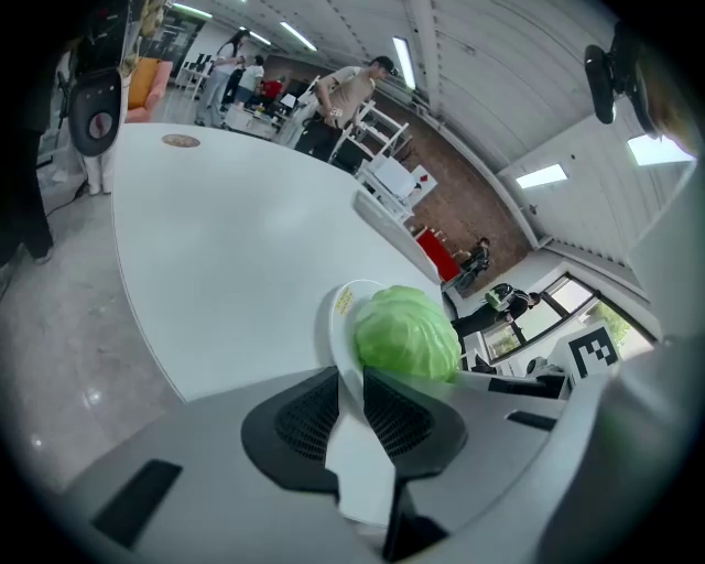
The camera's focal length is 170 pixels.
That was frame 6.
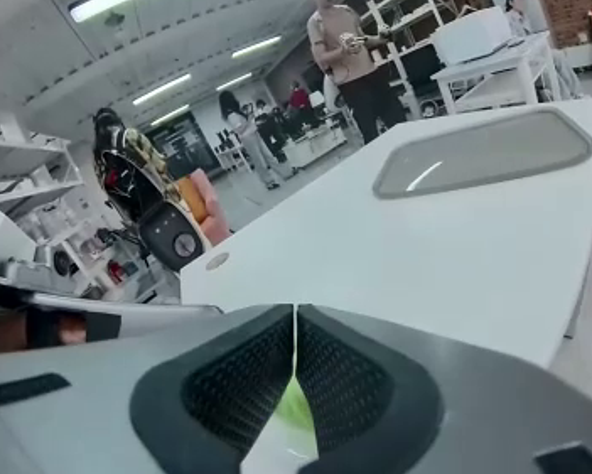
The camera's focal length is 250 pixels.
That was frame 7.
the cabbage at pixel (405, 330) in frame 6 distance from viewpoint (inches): 4.0
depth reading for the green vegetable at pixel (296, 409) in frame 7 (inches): 6.5
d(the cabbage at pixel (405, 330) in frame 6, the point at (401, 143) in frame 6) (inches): 178.1
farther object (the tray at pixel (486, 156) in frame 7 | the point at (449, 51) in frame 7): point at (449, 51) in frame 7
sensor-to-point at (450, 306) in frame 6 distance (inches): 139.5
